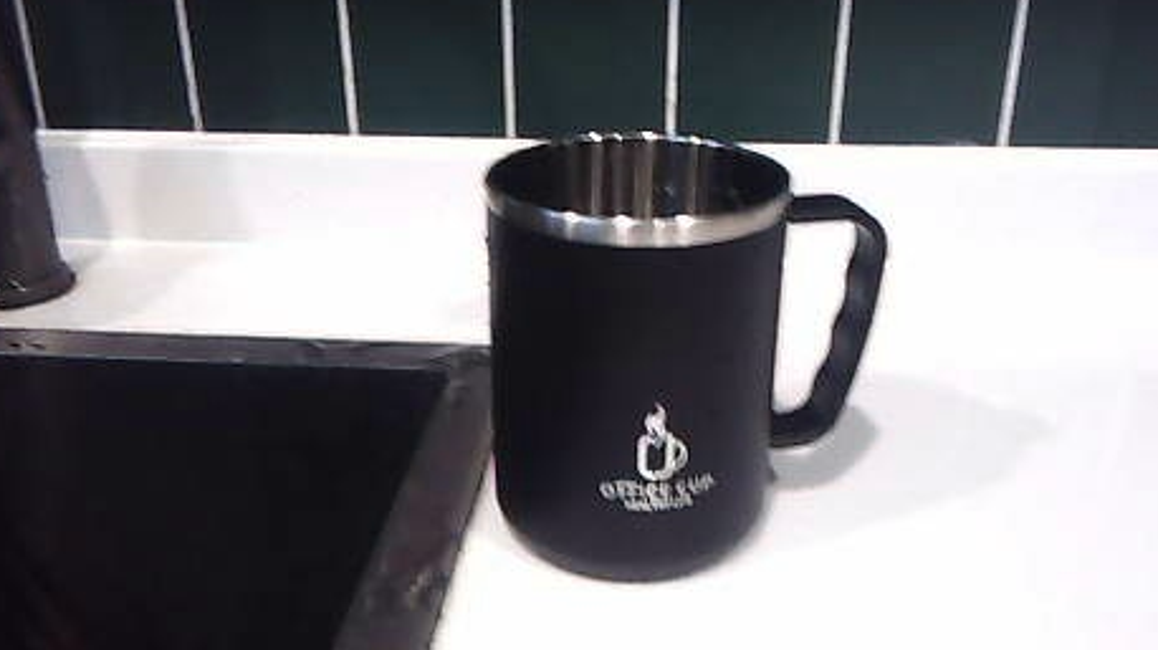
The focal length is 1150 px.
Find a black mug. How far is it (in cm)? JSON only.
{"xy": [635, 246], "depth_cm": 28.2}
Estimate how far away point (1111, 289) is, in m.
0.53
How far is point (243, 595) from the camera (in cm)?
49.0
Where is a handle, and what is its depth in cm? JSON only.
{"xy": [815, 416], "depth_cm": 35.3}
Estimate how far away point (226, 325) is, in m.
0.49
